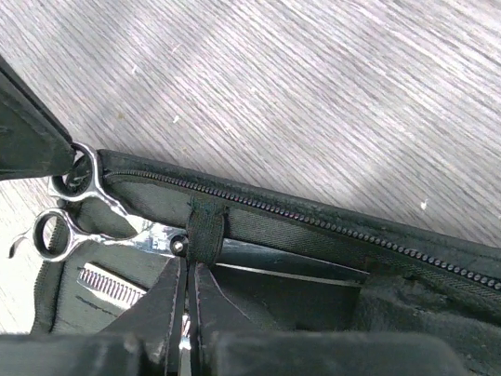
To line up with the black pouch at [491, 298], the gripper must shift right.
